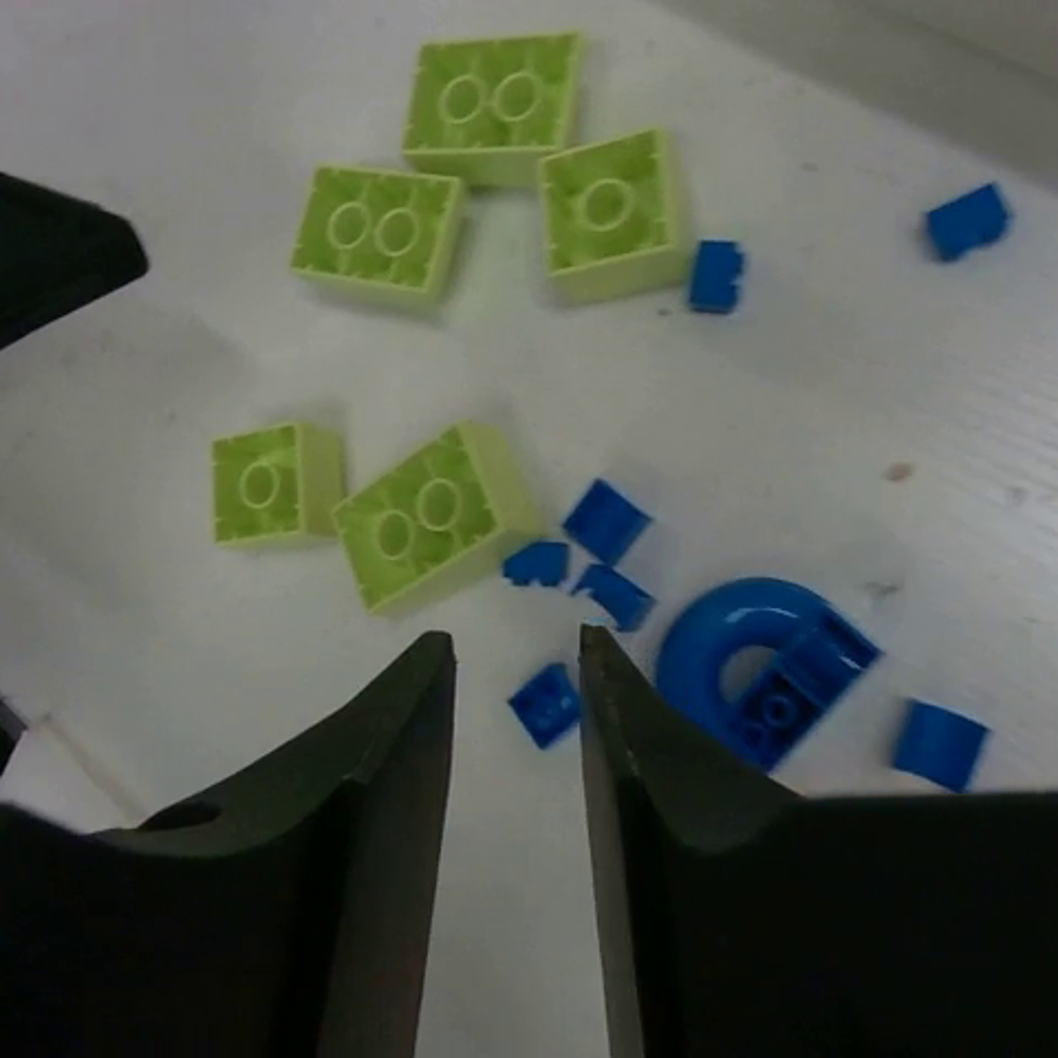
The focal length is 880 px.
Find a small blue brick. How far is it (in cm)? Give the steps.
Position in the image: (545, 704)
Edge pixels: (530, 678), (568, 730)
Size in pixels = sqrt((568 - 530)^2 + (730 - 678)^2) = 64 px
Real size: about 1.6 cm
Distance = focal length * real size / size in pixels = 880 * 1.6 / 64 = 22.0 cm
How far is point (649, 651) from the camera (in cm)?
21.7
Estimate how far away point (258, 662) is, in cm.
26.1
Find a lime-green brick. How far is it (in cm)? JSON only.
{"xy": [490, 100], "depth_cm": 22.5}
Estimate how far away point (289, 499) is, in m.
0.240
